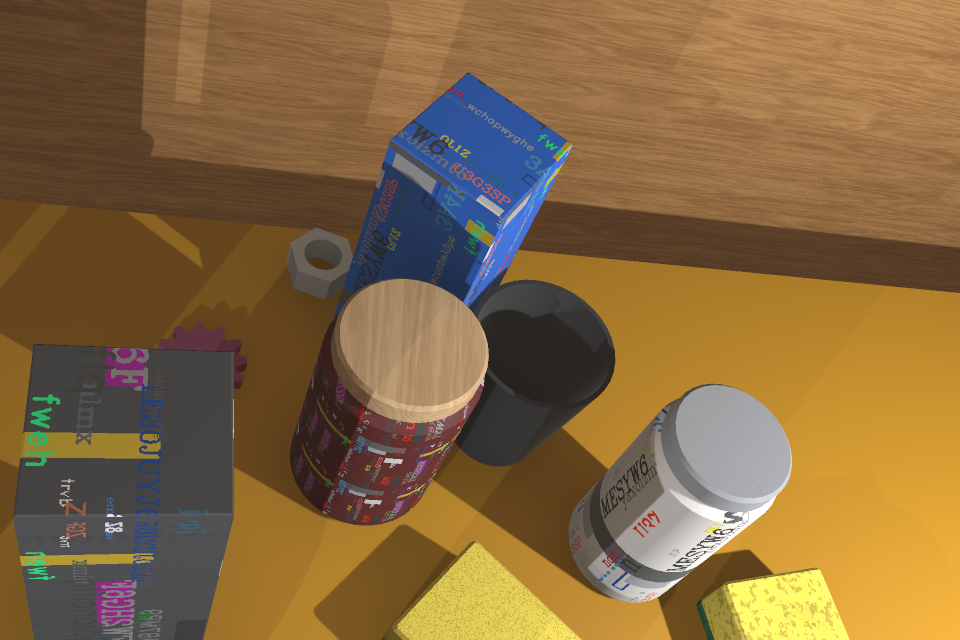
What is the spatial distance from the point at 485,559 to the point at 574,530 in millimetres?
69

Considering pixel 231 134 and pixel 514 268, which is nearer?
pixel 514 268

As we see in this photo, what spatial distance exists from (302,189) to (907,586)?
58.1 centimetres

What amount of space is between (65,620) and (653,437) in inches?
11.42

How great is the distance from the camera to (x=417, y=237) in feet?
1.785

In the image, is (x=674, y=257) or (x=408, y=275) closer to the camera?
(x=408, y=275)

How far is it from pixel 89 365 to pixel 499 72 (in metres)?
0.525

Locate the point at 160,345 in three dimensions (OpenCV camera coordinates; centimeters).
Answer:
(-19.0, 1.5, 61.5)

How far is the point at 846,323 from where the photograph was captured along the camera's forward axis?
80.9 centimetres

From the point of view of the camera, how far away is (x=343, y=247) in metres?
0.681

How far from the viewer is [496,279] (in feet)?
2.027

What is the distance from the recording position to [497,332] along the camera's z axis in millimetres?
633

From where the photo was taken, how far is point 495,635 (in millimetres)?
553

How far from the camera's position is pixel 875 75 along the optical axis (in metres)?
0.878

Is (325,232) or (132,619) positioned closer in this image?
(132,619)

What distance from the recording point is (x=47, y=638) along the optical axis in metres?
0.445

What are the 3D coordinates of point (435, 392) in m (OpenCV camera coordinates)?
(-0.021, 0.035, 0.498)

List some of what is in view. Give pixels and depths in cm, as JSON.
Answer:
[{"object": "cup", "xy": [538, 365], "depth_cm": 65.3}, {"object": "jar", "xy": [680, 492], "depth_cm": 52.0}]
